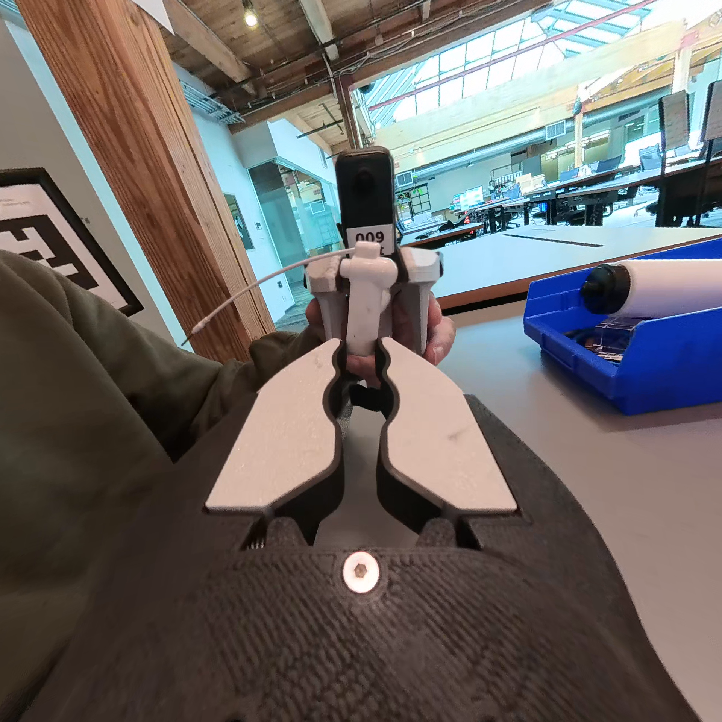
[request] What is the true 3D distance from the white roll seen at (664, 285) to the surface at (63, 637)? In metres, please. Reply in plain English.
[reply] Taking depth into account, the white roll seen at (664, 285) and the surface at (63, 637) are 0.63 m apart.
[request] Give the depth of the white roll seen at (664, 285) relative to the camera. In metres, please. Reply in plain English.
[reply] The distance from the camera to the white roll seen at (664, 285) is 0.36 m.
[request] How far does the camera sit from the surface at (114, 413)? In metres, please. Reply in plain English.
[reply] The depth of the surface at (114, 413) is 0.29 m.
[request] In this image, which is closer: the surface at (253, 166) or the surface at (63, 637)? Reply in plain English.
[reply] For the surface at (253, 166) versus the surface at (63, 637), closer to the camera is the surface at (63, 637).
[request] Can you tell how far the surface at (19, 296) is from the camera? In metres, please. Reply in plain English.
[reply] The surface at (19, 296) is at a depth of 0.27 m.
